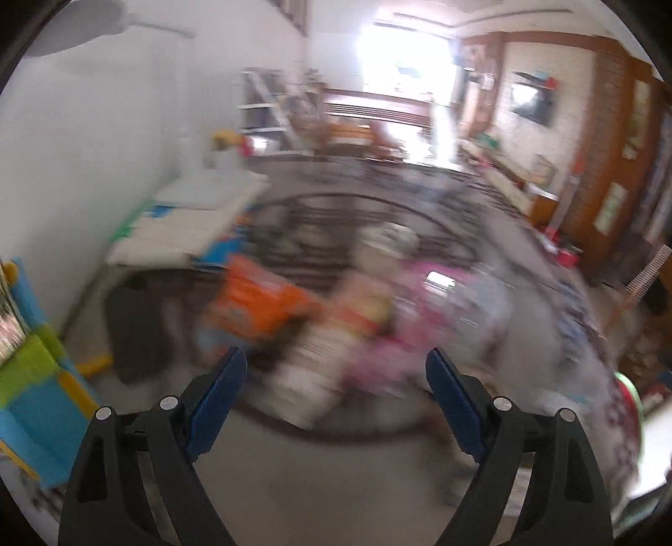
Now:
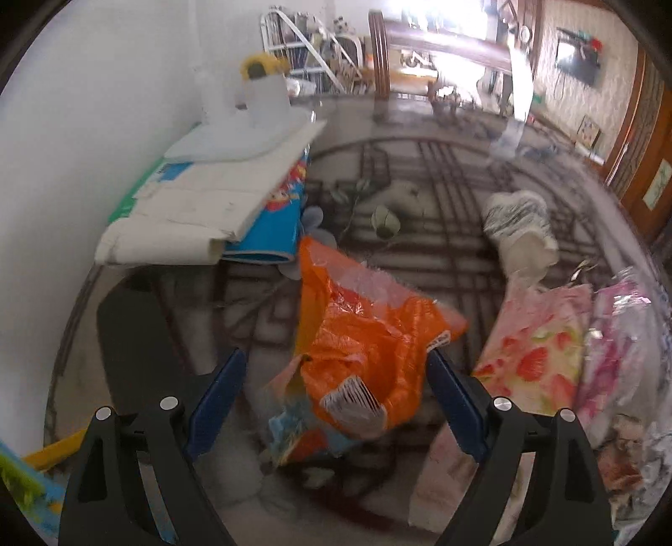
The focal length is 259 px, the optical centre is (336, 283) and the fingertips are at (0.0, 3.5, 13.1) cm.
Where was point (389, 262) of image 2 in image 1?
[286, 272]
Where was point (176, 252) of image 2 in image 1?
[165, 259]
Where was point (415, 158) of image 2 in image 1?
[329, 208]
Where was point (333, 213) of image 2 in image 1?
[261, 246]
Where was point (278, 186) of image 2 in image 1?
[227, 227]
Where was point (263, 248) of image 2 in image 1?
[215, 262]
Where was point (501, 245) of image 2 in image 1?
[357, 258]
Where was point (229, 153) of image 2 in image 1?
[197, 203]
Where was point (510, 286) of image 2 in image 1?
[352, 279]
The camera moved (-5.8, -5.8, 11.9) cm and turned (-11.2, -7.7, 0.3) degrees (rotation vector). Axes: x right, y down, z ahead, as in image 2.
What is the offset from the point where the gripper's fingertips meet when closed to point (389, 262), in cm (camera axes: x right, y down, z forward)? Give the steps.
In image 1: (286, 272)
Lens distortion: small
Without the rotation = (286, 272) rotated by (11.2, 7.7, -0.3) degrees = (320, 221)
Disparity in x = 320 - 389 = -69 px
Pixels from centre = 320 - 336 = -16 px
Depth = (focal length * move right - pixels from centre * move ahead) / disparity = (259 * (-5.8) - (-16) * 11.9) / (-69) = (-1502.2 - (-190.4)) / (-69) = -1311.8 / (-69) = 19.0 cm
Right of the camera = (x - centre x) * depth / focal length = (389 - 336) * 19.0 / 259 = 3.9 cm
Down from the camera = (y - centre y) * depth / focal length = (262 - 283) * 19.0 / 259 = -1.5 cm
From the fingertips = (right, down, depth) - fingertips = (3.9, -1.5, 19.0) - (0.0, 3.5, 13.1) = (3.9, -5.0, 5.9) cm
Between the fingers? no
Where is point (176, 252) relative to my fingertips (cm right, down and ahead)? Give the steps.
In image 1: (165, 259)
Lens distortion: noticeable, but triangulation still works here
Without the rotation = (165, 259) rotated by (11.2, 7.7, -0.3) degrees = (206, 211)
Disparity in y = 211 - 252 = -41 px
Pixels from centre = 211 - 283 = -72 px
Depth = (focal length * move down - pixels from centre * move ahead) / disparity = (259 * (-5.8) - (-72) * 11.9) / (-41) = (-1502.2 - (-856.8)) / (-41) = -645.4 / (-41) = 15.7 cm
Right of the camera ≈ -11.3 cm
Down from the camera ≈ -2.1 cm
From the fingertips = (right, down, depth) - fingertips = (-11.3, -2.1, 15.7) - (0.0, 3.5, 13.1) = (-11.3, -5.6, 2.6) cm
Between the fingers? no
